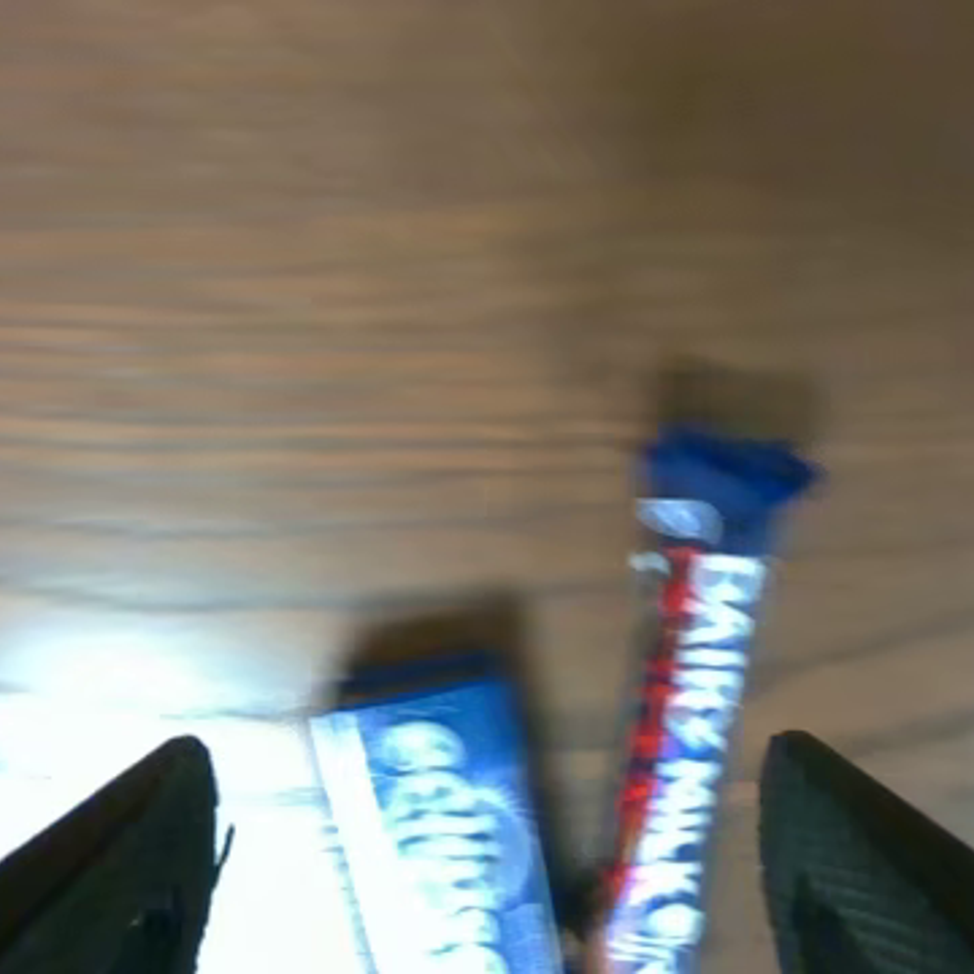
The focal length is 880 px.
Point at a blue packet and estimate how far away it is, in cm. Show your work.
Location: (420, 748)
Endpoints: (342, 844), (531, 811)
Span in the image = √((531 − 342)² + (844 − 811)²) = 192 px
Actual span ≈ 3.9 cm
Distance from the camera = focal length × actual span / span in the image = 880 × 3.9 / 192 = 17.9 cm
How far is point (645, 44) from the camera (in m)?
0.180
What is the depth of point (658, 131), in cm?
18.3
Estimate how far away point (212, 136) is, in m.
0.179
